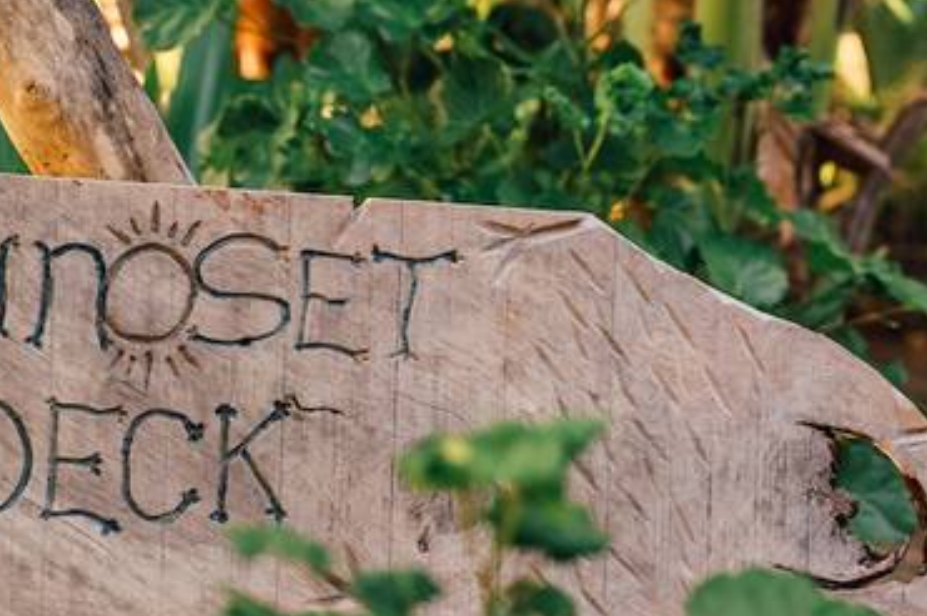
pixel (189, 527) depth (from camera):
78cm
the carved sun symbol near (151, 294) depth (from camera):
78cm
the carved wooden plank near (113, 386) depth (from camera):
78cm
pixel (444, 594) depth (from camera):
78cm
pixel (785, 424) depth (from camera):
83cm
pixel (136, 411) depth (from camera):
78cm
distance from the carved wooden plank near (113, 386) to the carved sun symbol near (151, 294):
5cm
pixel (189, 527) to pixel (444, 594) straight line:
12cm
